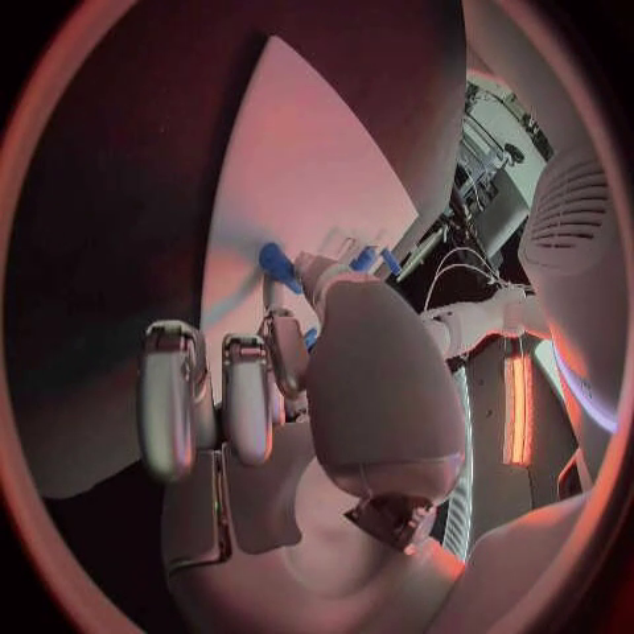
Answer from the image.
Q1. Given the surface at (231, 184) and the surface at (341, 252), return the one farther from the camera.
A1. the surface at (341, 252)

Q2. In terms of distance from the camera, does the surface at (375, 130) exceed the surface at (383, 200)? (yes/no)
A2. no

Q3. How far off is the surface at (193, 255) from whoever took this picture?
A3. 8.1 centimetres

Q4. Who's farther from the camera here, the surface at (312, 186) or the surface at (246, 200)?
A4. the surface at (312, 186)

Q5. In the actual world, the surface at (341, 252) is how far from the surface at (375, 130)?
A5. 9.7 centimetres

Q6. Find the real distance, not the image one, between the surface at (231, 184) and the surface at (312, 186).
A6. 5.2 centimetres

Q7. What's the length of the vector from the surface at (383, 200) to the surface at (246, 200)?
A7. 15.3 centimetres

